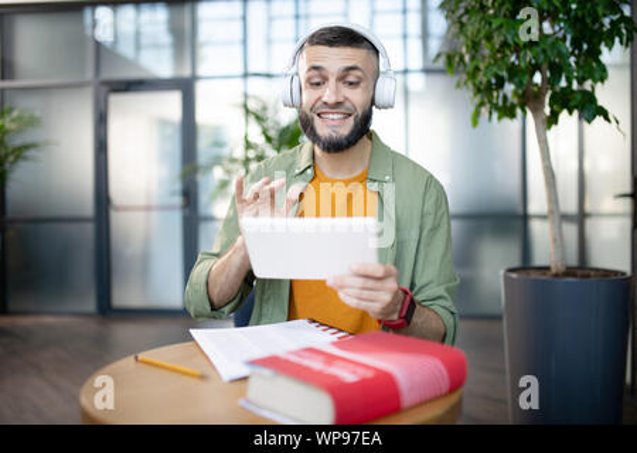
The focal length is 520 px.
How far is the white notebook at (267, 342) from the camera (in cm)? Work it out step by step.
Edge pixels: (199, 347), (347, 334)
Actual span across the view ≈ 26.8 cm
Span in the image = √((347 - 199)² + (347 - 334)²) = 149 px
Depth = focal length × actual span / span in the image = 520 × 26.8 / 149 = 93.5 cm
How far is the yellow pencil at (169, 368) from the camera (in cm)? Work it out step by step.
Edge pixels: (134, 357), (204, 377)
Actual span across the view ≈ 12.3 cm
Span in the image = √((204 - 134)² + (377 - 357)²) = 73 px
Depth = focal length × actual span / span in the image = 520 × 12.3 / 73 = 87.6 cm
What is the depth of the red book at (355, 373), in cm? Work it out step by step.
Edge pixels: (246, 398), (466, 361)
Actual span across the view ≈ 29.8 cm
Span in the image = √((466 - 246)² + (398 - 361)²) = 223 px
Depth = focal length × actual span / span in the image = 520 × 29.8 / 223 = 69.5 cm
